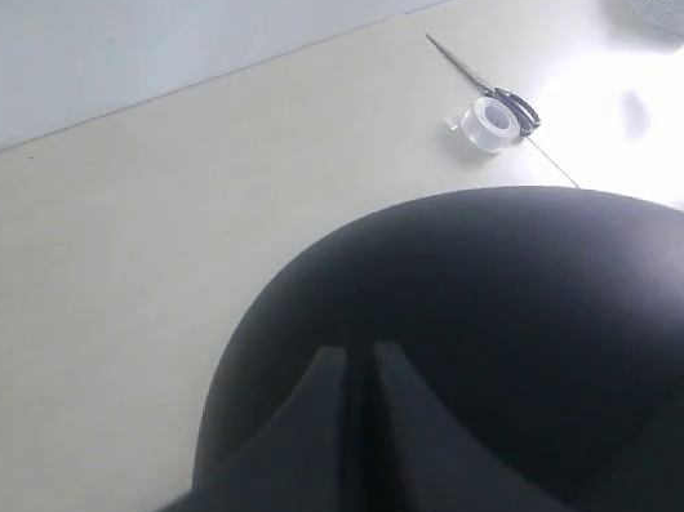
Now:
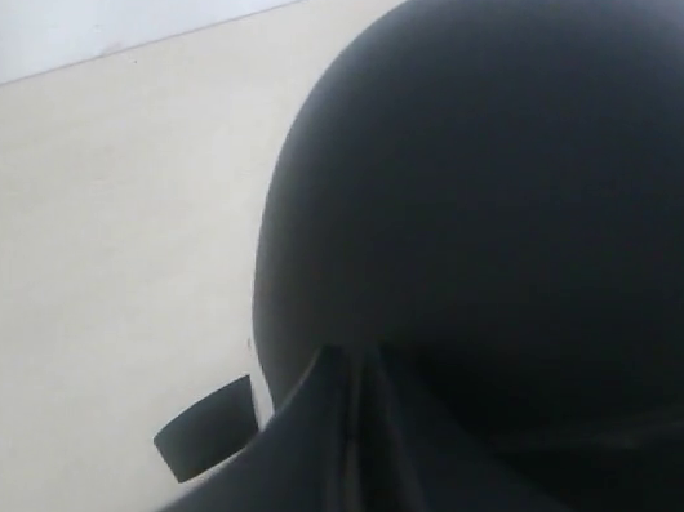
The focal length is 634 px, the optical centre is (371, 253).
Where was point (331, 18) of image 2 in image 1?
[252, 100]
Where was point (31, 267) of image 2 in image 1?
out of view
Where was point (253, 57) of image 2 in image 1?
[173, 145]
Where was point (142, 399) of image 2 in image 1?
out of view
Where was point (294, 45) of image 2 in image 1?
[216, 131]
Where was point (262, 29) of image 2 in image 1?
[181, 114]
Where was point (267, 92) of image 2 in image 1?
[190, 183]
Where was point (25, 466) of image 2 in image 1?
out of view
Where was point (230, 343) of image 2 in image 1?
[160, 473]
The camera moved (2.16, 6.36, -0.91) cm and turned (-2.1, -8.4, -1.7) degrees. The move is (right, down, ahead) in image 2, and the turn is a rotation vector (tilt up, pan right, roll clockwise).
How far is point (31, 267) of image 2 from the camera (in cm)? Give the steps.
Match in image 1: out of view, so can't triangulate
Estimated depth ≈ 44.9 cm
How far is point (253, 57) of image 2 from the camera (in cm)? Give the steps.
Match in image 1: (173, 145)
Lens distortion: small
Corrected for the turn = (173, 145) rotated by (2.1, 8.4, 1.7) degrees = (274, 121)
Disparity in y = 121 − 57 = 64 px
Pixels from centre = 121 − 253 = -132 px
Depth = (focal length × move down − pixels from centre × move ahead) / disparity = (634 × 6.36 − (-132) × (-0.91)) / 64 = (4032.24 − 120.12) / 64 = 3912.12 / 64 = 61.1 cm
